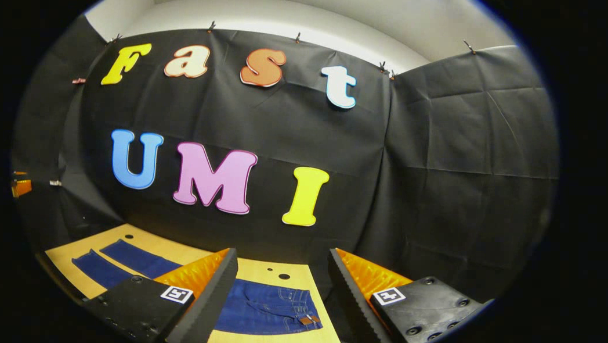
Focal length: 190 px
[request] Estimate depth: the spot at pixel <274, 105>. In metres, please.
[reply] 0.867 m
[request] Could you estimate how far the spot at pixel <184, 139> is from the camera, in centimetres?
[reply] 74.7 cm
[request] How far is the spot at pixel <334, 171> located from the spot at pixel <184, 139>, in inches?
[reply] 30.6 in
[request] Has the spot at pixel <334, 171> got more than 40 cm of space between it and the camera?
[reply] Yes
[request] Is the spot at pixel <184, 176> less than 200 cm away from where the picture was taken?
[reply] Yes
